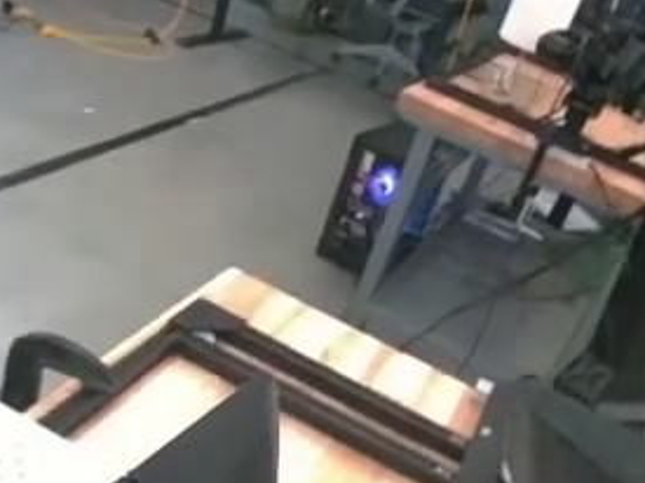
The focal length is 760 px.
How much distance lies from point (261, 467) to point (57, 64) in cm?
415.9

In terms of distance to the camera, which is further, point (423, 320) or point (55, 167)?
point (55, 167)

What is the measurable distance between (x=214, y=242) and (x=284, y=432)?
2.12 m

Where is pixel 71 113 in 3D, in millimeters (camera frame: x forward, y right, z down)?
(3438, -1120, -568)

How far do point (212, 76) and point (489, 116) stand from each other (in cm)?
264.1

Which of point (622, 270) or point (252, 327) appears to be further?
point (252, 327)

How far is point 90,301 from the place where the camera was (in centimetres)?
228.6

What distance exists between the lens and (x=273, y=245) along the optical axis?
2.90 metres

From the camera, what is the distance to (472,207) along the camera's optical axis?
132.08 inches

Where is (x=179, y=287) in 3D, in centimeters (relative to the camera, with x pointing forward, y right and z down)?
(248.4, -46.5, 15.1)

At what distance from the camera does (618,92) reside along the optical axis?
2038 mm

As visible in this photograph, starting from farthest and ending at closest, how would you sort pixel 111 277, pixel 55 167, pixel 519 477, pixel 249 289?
pixel 55 167 → pixel 111 277 → pixel 249 289 → pixel 519 477

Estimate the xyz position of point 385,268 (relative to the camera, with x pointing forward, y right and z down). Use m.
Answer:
(2.287, 0.191, 0.083)

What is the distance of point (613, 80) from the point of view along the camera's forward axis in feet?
6.66

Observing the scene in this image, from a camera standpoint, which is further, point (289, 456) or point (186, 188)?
point (186, 188)

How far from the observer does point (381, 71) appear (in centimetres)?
521.1

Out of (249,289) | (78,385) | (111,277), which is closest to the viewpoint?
(78,385)

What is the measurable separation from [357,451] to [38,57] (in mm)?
3684

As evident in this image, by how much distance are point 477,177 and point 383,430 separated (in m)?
2.63

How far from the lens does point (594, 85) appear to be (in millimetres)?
2050

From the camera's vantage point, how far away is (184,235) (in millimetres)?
2787

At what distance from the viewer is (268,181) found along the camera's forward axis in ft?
11.13

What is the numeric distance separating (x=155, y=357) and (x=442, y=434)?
0.29 metres
